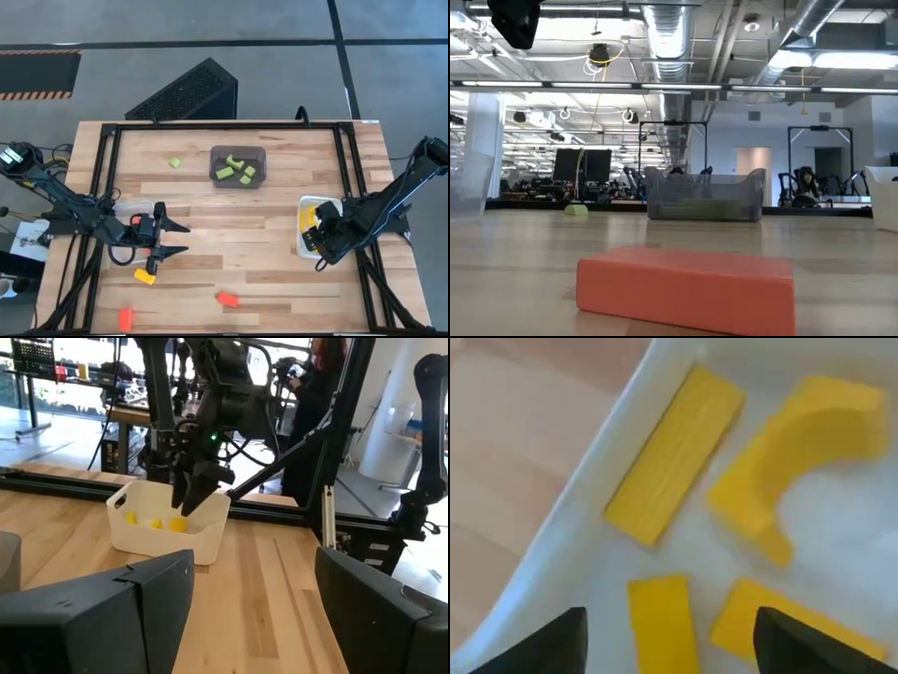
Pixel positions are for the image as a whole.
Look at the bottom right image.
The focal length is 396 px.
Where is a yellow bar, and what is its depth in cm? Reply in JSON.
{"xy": [674, 453], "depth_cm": 17.1}
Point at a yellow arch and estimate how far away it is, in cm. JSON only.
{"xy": [794, 456], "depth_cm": 15.2}
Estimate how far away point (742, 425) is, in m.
0.172
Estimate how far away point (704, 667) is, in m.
0.168
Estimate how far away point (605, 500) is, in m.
0.174
